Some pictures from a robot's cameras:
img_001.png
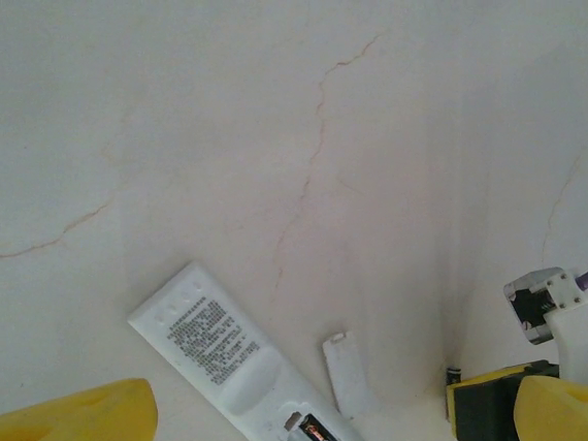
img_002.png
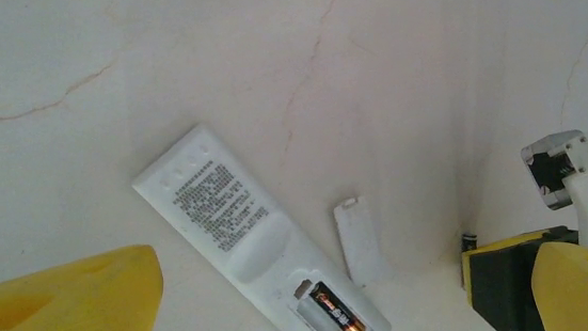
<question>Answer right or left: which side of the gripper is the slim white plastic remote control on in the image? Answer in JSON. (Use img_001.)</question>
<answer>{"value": "left"}</answer>
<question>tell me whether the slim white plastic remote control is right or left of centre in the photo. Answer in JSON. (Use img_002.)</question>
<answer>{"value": "left"}</answer>
